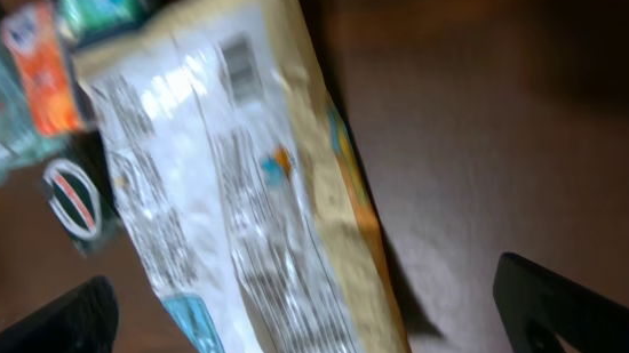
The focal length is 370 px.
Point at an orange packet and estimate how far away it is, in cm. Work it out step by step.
Pixel: (29, 25)
Edges: (24, 7), (58, 134)
Size in the image = sqrt((58 - 24)^2 + (134 - 7)^2) = 131 px
Actual size ≈ 7.5 cm
Distance = focal length * actual size / size in the image = 370 * 7.5 / 131 = 21.2 cm
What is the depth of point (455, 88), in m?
0.15
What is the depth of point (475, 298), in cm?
16.9
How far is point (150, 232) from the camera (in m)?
0.20
